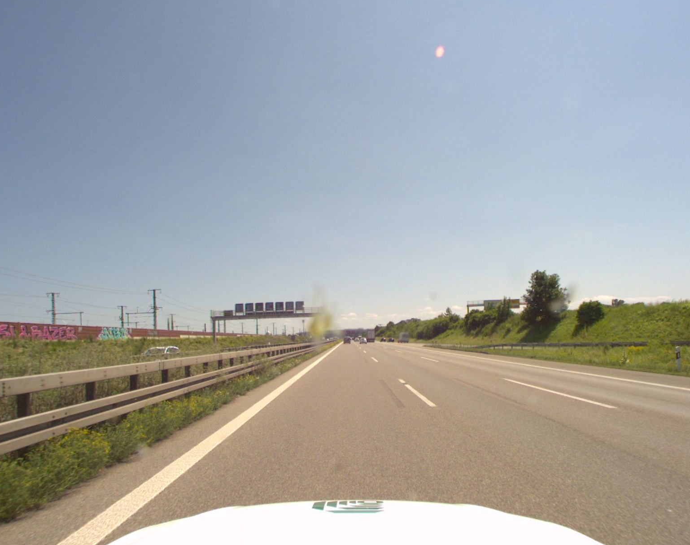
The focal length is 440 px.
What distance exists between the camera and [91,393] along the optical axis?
702 centimetres

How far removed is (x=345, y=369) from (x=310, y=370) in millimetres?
1713

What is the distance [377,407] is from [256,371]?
7.61 metres

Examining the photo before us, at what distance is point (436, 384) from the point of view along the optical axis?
13.5m

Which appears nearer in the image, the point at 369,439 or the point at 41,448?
the point at 41,448

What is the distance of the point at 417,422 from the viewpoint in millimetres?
7323

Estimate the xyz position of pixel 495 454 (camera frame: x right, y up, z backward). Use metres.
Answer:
(1.93, -2.29, -5.30)

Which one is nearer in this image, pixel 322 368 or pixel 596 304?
pixel 322 368

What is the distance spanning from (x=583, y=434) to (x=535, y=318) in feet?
224

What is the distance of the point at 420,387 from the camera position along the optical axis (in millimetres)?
12628

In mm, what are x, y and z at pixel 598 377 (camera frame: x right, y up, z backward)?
(9083, -3737, -15265)

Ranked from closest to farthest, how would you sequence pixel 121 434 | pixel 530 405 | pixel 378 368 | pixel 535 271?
pixel 121 434, pixel 530 405, pixel 378 368, pixel 535 271

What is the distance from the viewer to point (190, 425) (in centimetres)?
740

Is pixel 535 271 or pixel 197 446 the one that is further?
pixel 535 271

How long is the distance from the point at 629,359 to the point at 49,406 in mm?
23017

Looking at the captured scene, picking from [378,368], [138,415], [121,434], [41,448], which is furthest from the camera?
[378,368]

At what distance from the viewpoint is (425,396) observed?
35.5ft

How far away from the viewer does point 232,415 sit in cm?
833

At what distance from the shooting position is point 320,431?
22.4ft

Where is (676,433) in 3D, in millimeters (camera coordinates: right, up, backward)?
(5031, -2409, -6357)

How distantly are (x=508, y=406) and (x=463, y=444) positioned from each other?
3814mm

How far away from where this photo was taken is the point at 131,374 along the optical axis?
718 cm

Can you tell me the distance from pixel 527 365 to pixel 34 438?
70.4 feet
